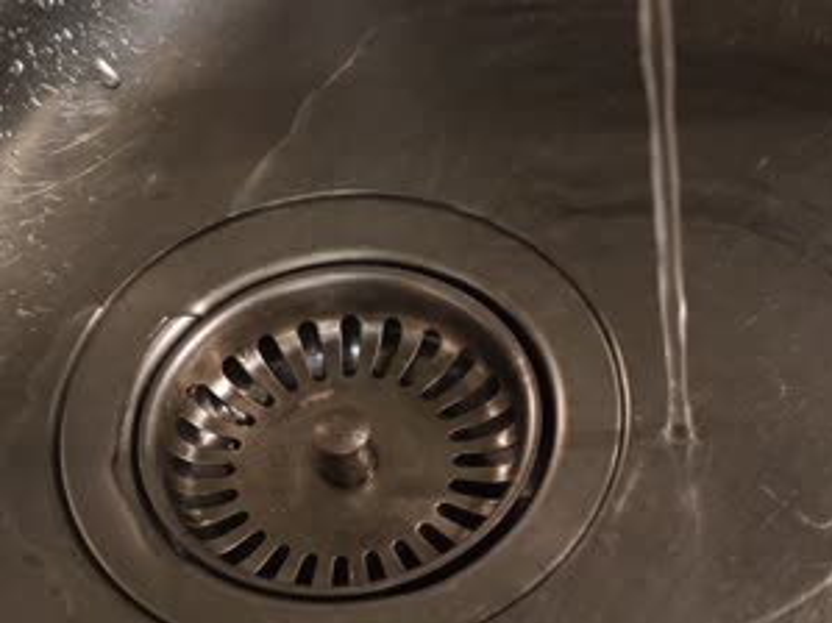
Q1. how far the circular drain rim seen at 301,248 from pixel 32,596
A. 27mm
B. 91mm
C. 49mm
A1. B

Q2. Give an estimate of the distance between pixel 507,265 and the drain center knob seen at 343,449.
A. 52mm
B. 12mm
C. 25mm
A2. A

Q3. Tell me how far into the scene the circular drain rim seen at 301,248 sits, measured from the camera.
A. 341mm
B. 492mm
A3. B

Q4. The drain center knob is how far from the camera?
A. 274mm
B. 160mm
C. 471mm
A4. C

